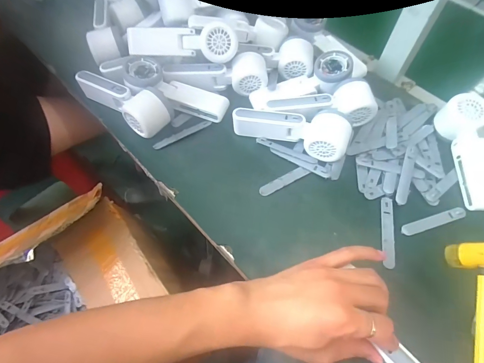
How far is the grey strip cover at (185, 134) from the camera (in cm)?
46.0
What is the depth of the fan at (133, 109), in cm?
46.0
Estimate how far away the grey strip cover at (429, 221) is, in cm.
39.7
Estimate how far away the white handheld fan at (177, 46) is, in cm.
46.6
